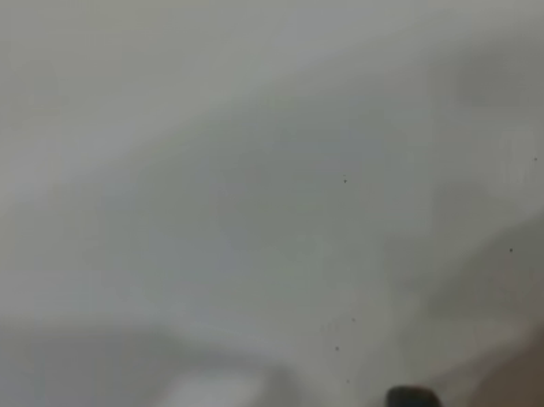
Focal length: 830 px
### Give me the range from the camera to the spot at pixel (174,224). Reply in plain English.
The spot at pixel (174,224) sits about 365 mm away.

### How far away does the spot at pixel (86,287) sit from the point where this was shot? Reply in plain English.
353 mm, roughly.

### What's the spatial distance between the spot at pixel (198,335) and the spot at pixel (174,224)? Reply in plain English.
approx 49 mm

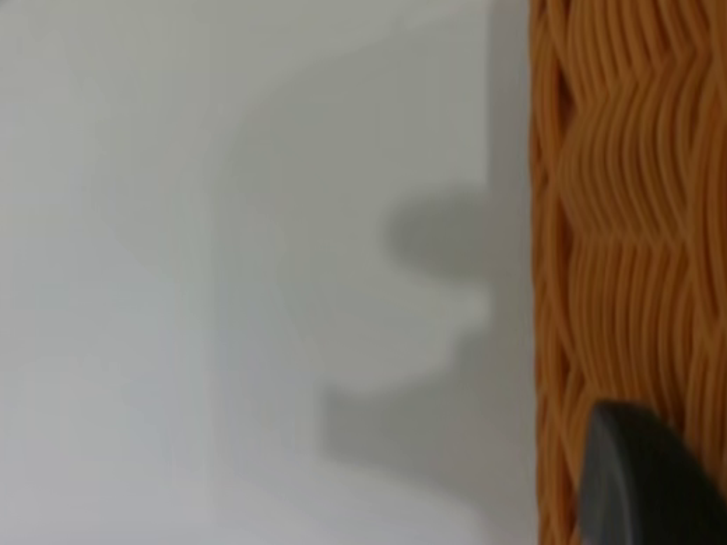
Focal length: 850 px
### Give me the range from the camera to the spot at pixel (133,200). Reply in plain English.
The spot at pixel (133,200) sits about 333 mm away.

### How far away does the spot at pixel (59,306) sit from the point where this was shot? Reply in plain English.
339 mm, roughly.

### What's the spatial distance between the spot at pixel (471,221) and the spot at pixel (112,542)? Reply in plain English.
approx 185 mm

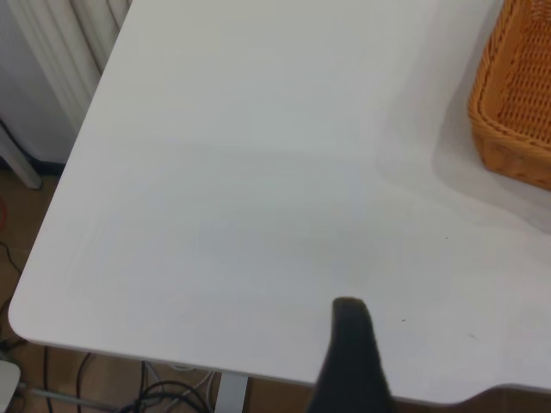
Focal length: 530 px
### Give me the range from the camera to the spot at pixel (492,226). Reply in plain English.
The spot at pixel (492,226) sits about 522 mm away.

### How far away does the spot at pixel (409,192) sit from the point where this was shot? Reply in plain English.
544 mm, roughly.

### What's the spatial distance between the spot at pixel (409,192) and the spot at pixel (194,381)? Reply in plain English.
approx 910 mm

